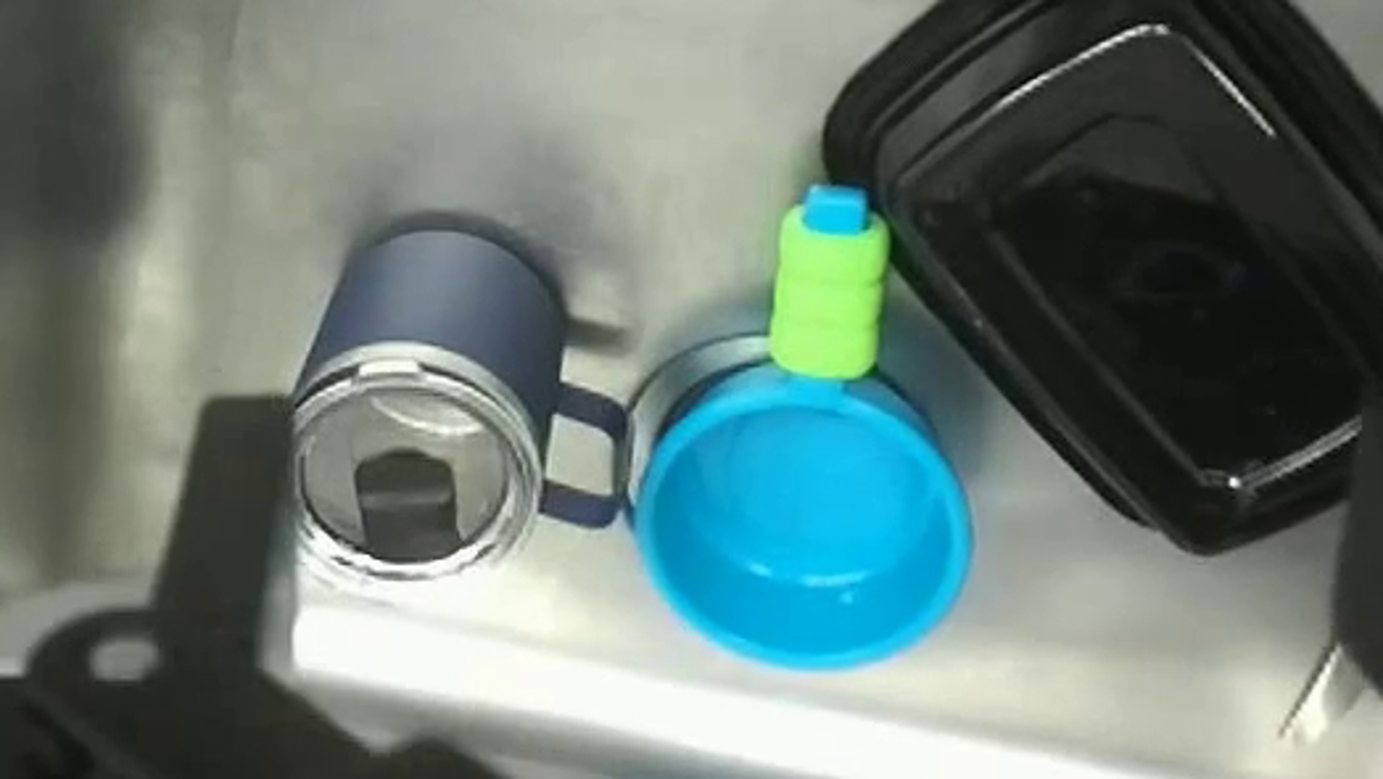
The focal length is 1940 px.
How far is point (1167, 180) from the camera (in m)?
0.60
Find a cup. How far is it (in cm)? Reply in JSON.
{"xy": [434, 400], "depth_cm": 62.3}
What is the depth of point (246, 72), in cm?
69.0
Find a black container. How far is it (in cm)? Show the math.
Pixel: (1183, 241)
Edge pixels: (987, 371), (1355, 82)
Size in pixels = √((1355 - 987)² + (371 - 82)²) = 468 px
Physical size ≈ 14.5 cm
Depth = focal length × physical size / size in pixels = 1940 × 14.5 / 468 = 60.1 cm
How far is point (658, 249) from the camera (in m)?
0.70
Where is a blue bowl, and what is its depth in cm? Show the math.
Pixel: (798, 492)
Edge pixels: (638, 496), (970, 542)
Size in pixels = √((970 - 638)² + (542 - 496)²) = 335 px
Physical size ≈ 12.0 cm
Depth = focal length × physical size / size in pixels = 1940 × 12.0 / 335 = 69.5 cm
